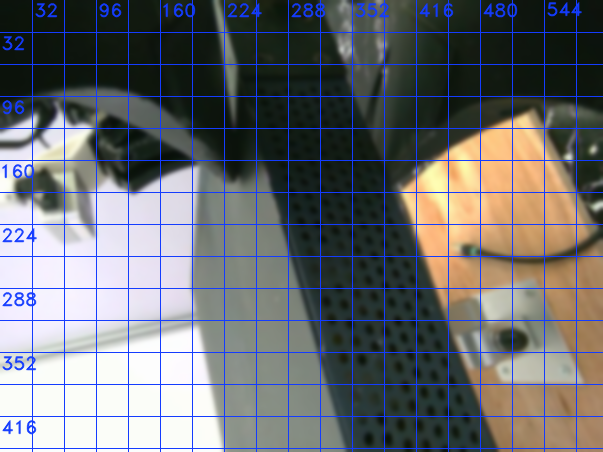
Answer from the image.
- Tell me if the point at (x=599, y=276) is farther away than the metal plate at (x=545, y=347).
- no
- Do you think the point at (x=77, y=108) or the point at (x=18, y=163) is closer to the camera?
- the point at (x=77, y=108)
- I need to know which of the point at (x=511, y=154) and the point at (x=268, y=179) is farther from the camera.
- the point at (x=511, y=154)
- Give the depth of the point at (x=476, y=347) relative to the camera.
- 35.5 cm
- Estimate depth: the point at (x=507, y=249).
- 38.5 cm
